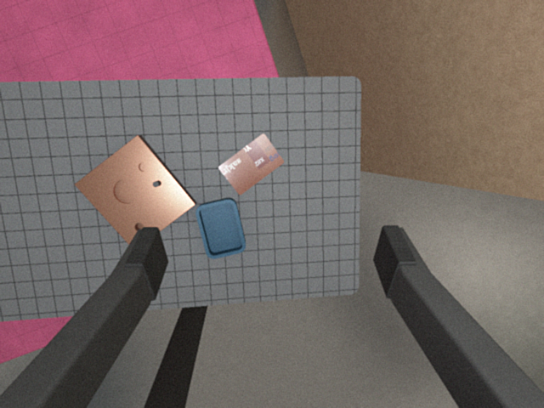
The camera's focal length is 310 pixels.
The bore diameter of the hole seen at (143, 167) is 0.5 in.
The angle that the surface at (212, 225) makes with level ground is 0°.
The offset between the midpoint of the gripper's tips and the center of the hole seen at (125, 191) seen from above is 7.0 in.
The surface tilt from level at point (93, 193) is 0°.
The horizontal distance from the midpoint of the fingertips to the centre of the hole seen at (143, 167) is 6.0 in.
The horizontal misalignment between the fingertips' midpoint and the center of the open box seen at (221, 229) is 3.4 in.
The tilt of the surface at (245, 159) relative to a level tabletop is 0°.
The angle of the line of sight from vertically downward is 11°.
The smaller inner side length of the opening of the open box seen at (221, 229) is 2.0 in.
